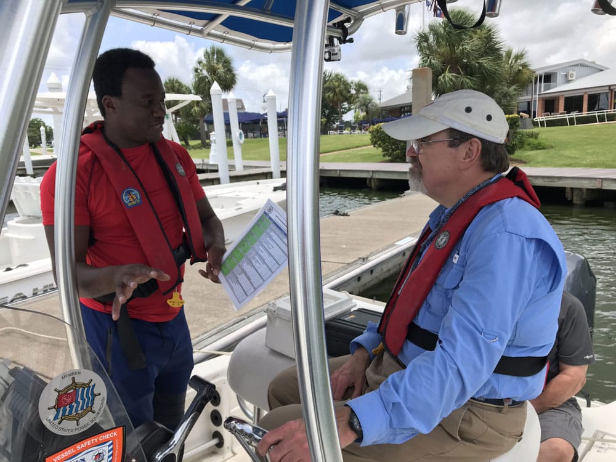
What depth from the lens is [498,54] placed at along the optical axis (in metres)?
23.0

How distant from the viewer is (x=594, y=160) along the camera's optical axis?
61.2ft

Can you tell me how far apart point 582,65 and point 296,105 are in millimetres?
57892

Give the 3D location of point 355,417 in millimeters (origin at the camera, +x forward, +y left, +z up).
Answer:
(1195, -114, -451)

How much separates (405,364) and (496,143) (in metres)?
0.73

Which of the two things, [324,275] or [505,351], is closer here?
[505,351]

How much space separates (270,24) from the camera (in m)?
2.41

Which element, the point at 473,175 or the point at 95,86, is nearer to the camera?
the point at 473,175

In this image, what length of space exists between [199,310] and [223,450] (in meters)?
2.69

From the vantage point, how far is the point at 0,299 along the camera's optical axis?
619 cm

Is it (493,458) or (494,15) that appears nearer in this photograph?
(493,458)

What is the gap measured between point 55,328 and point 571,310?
6.44 ft

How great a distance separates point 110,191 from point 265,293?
4.05 m

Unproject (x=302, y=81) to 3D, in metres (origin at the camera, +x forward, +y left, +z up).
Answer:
(0.81, 0.01, 0.25)

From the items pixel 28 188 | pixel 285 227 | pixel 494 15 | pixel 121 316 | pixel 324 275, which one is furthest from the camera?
pixel 28 188

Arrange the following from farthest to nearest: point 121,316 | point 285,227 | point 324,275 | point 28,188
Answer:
point 28,188
point 324,275
point 121,316
point 285,227

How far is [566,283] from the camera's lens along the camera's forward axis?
2.63 metres

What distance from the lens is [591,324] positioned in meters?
3.08

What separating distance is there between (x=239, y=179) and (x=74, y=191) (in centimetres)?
1890

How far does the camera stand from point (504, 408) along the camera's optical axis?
1.36m

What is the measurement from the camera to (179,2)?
1885 millimetres

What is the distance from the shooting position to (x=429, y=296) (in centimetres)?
143

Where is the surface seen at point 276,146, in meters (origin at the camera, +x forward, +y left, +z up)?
(18.77, 1.18, 3.20)
